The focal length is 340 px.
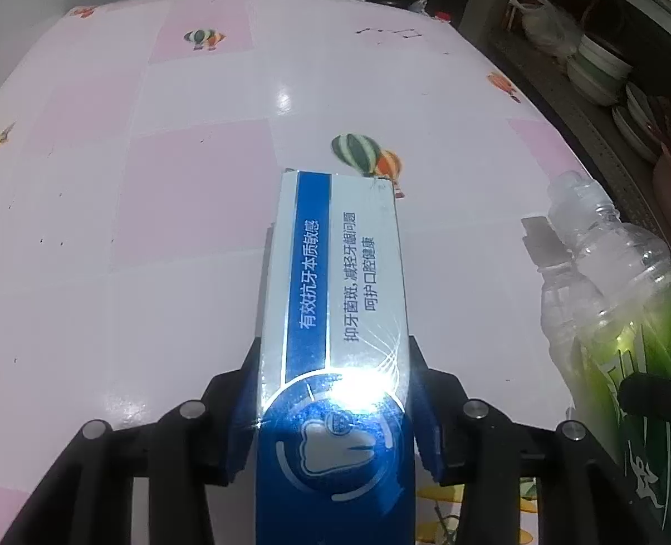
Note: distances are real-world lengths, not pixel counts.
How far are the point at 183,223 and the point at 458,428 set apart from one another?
14.6 centimetres

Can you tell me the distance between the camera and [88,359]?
0.116 meters

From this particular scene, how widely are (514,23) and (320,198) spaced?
1.032 metres

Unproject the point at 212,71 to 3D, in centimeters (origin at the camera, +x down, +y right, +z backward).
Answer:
(-15.4, -9.5, -21.9)

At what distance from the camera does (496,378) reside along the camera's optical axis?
14.0 centimetres

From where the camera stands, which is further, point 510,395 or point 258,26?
point 258,26

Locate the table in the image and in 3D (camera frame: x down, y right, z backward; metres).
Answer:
(110, 185), at (-0.048, -0.127, -0.158)

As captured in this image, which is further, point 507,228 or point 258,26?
point 258,26

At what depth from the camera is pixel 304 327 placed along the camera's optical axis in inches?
3.95

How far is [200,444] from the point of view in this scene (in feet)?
0.224

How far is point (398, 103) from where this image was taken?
227mm

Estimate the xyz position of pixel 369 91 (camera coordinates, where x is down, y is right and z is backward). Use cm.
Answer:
(-13.5, 2.5, -23.0)

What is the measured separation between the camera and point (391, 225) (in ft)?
0.406

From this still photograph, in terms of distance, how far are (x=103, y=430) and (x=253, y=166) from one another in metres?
0.151

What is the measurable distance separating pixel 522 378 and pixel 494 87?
27.7 centimetres

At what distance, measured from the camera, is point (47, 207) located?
144mm

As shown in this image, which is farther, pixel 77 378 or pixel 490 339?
pixel 490 339

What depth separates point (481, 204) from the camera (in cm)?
19.1
